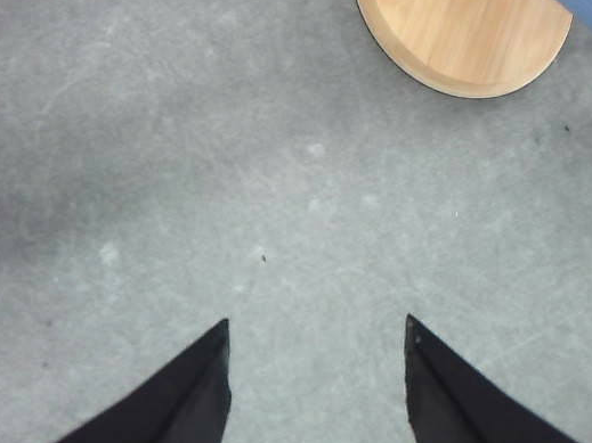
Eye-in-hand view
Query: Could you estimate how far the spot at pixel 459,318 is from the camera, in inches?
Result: About 12.4in.
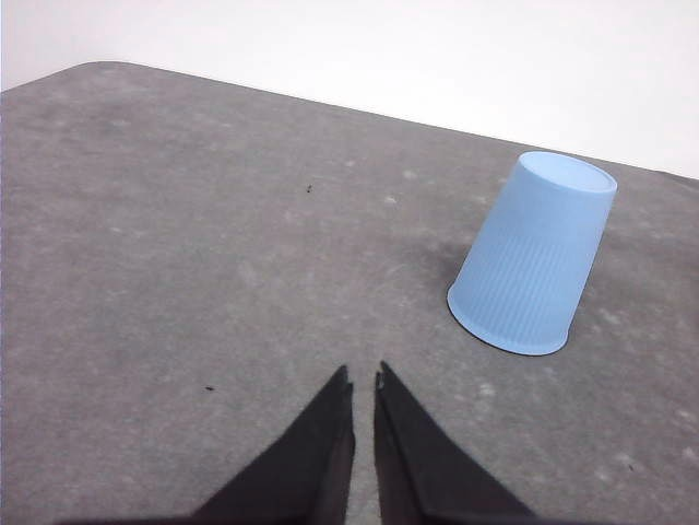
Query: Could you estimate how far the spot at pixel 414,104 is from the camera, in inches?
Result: About 27.4in.
